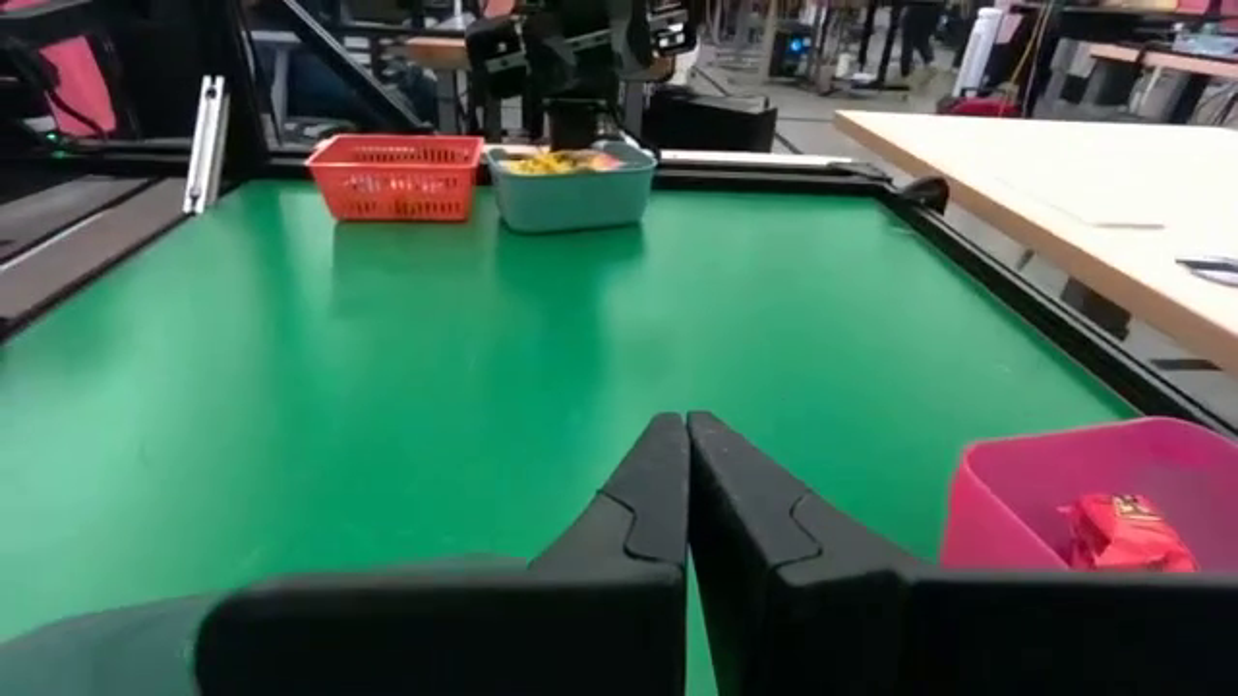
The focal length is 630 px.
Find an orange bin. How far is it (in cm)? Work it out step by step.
Location: (389, 176)
Edges: (314, 176), (474, 179)
Span in pixels = sqrt((474 - 314)**2 + (179 - 176)**2) = 160 px
Actual span ~ 15.7 cm
Depth = focal length * actual span / span in pixels = 630 * 15.7 / 160 = 61.8 cm
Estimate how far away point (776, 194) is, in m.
0.769
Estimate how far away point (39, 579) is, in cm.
24.4
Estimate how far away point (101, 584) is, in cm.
24.2
